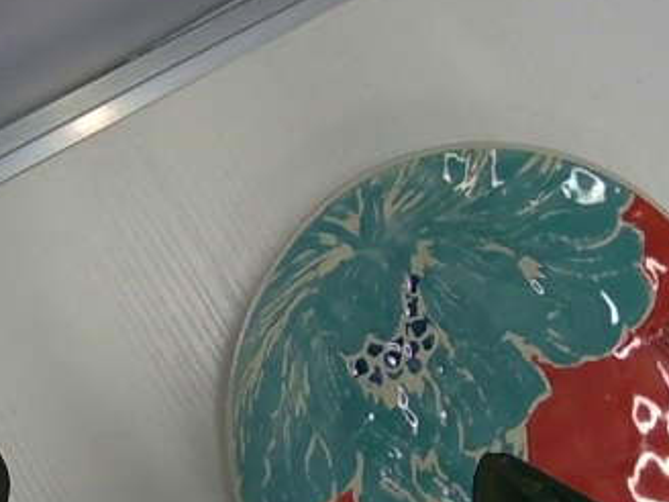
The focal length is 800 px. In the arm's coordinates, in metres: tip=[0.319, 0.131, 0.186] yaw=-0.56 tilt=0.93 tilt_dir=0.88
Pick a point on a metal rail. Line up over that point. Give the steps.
Metal rail: at (33, 137)
Spot straight below the gripper: (178, 431)
Gap right in the picture ≈ -0.059 m
Gap up in the picture ≈ 0.115 m
Picture right, in the arm's axes = (cos(yaw), sin(yaw)) = (cos(-0.56), sin(-0.56)) = (0.847, -0.531)
Picture up, in the arm's axes = (-sin(yaw), cos(yaw)) = (0.531, 0.847)
Move = gap right · picture right + gap up · picture up = -0.059 · (0.847, -0.531) + 0.115 · (0.531, 0.847) = (0.011, 0.129) m
New position = tip + move = (0.319, 0.131) + (0.011, 0.129) = (0.330, 0.260) m
Length of the move = √(0.011² + 0.129²) = 0.129 m
Lined up already (within 0.02 m)? 0.129 ≥ 0.02, so no
